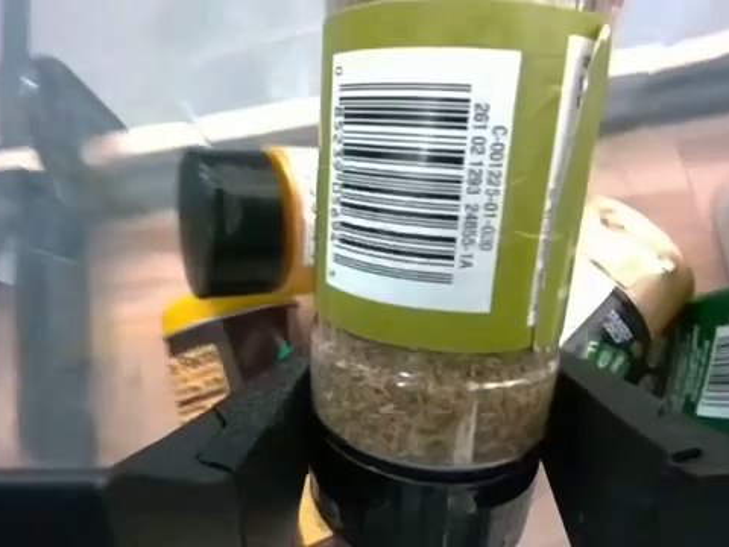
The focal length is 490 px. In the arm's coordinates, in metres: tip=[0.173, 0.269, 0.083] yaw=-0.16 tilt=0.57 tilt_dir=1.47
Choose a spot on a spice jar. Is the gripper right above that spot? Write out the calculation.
Spice jar: pixel (453, 198)
Going straight down, the gripper lands at: (418, 364)
Error right in the picture ≈ 0.003 m
Error up in the picture ≈ 0.020 m
Picture right, in the arm's axes = (cos(yaw), sin(yaw)) = (cos(-0.16), sin(-0.16)) = (0.987, -0.159)
Picture up, in the arm's axes = (-sin(yaw), cos(yaw)) = (0.159, 0.987)
Move = error right × picture right + error up × picture up = 0.003 × (0.987, -0.159) + 0.020 × (0.159, 0.987) = (0.006, 0.019) m
Target = tip + move = (0.173, 0.269) + (0.006, 0.019) = (0.179, 0.288) m
Distance to move = √(0.006² + 0.019²) = 0.01992 m
Lined up (within 0.02 m)? 0.01992 < 0.02, so yes
